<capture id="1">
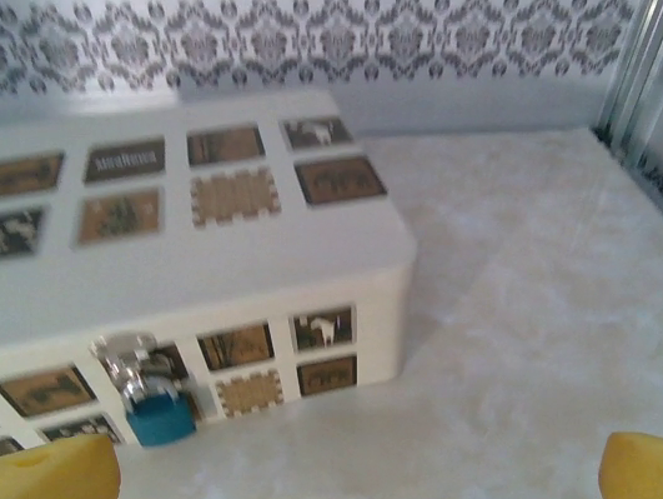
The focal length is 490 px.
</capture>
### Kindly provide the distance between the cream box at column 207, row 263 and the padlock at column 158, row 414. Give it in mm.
68 mm

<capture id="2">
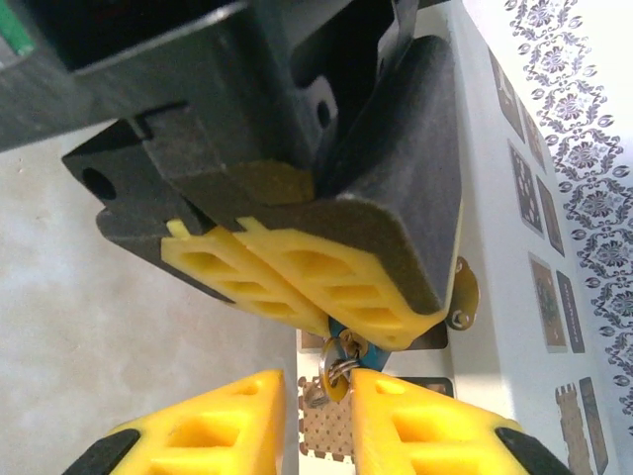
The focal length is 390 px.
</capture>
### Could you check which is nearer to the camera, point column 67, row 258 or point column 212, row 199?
Point column 212, row 199

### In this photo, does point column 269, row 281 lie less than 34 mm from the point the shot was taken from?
Nope

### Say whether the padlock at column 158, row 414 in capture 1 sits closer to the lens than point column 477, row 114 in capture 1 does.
Yep

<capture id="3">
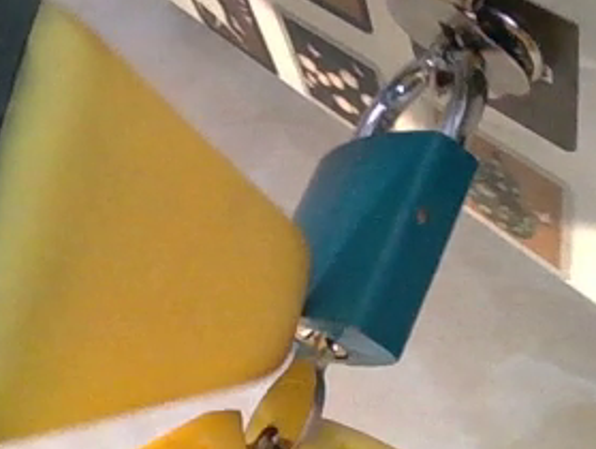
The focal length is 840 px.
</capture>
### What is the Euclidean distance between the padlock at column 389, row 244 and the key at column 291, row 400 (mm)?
19 mm

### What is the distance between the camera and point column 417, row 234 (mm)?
91 mm

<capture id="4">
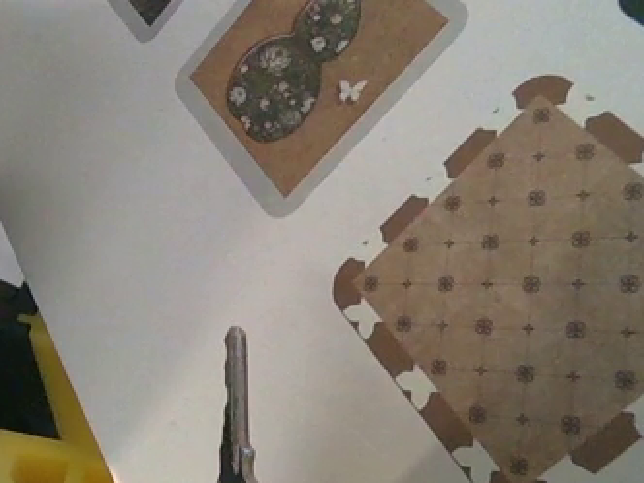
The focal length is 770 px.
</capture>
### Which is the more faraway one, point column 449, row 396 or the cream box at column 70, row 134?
The cream box at column 70, row 134

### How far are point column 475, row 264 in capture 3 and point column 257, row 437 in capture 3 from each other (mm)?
87 mm

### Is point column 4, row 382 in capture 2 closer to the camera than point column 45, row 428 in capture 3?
Nope

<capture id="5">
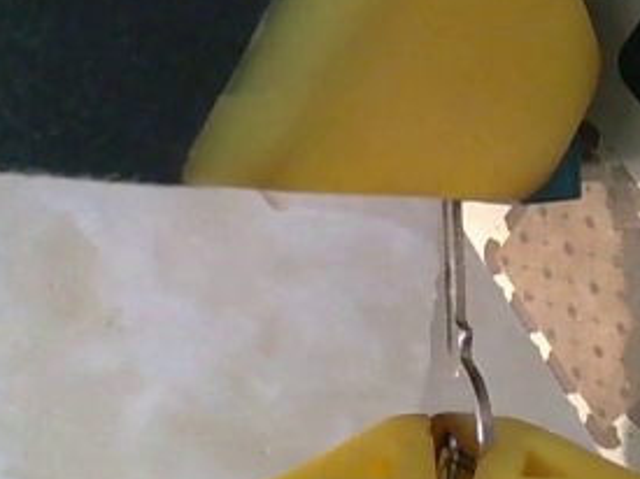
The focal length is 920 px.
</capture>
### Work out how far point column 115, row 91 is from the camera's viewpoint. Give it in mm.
49 mm

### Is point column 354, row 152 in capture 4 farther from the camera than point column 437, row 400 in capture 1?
Nope

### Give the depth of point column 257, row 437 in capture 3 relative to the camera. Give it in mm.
87 mm

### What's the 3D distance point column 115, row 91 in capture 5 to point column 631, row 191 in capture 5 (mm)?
58 mm

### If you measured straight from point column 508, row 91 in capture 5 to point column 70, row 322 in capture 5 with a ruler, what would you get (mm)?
149 mm

